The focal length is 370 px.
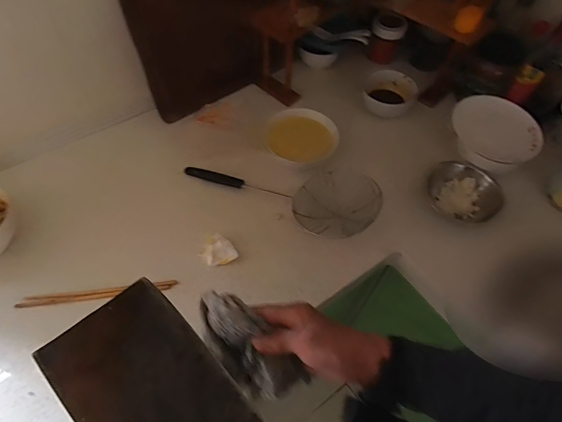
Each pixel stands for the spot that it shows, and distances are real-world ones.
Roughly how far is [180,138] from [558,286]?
73.7 centimetres

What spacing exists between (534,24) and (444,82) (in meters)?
0.209

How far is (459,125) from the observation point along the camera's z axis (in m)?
0.732

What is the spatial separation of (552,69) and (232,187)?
2.182ft

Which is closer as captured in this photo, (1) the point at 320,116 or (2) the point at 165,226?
(2) the point at 165,226

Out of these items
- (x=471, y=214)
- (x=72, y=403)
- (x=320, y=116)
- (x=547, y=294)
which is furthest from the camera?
(x=320, y=116)

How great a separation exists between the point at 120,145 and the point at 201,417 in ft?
2.159

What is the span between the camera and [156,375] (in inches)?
12.55

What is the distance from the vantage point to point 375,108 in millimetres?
838

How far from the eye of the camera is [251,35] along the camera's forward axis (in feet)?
2.537

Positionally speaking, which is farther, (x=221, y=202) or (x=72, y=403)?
(x=221, y=202)

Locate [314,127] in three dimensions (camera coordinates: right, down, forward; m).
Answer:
(0.069, -0.171, 0.762)

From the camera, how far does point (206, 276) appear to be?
0.630 meters

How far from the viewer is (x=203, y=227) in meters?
0.685

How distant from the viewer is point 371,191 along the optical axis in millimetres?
675

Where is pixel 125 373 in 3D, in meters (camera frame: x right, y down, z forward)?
(-0.130, 0.135, 0.311)

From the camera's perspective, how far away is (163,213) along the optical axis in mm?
710

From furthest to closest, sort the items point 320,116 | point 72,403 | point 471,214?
point 320,116 → point 471,214 → point 72,403

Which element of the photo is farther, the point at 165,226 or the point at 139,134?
the point at 139,134

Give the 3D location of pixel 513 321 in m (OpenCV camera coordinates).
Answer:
(0.370, 0.175, 0.591)

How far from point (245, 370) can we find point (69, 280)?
0.390 metres

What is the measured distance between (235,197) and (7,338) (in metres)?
0.421

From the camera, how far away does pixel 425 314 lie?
73.3 cm
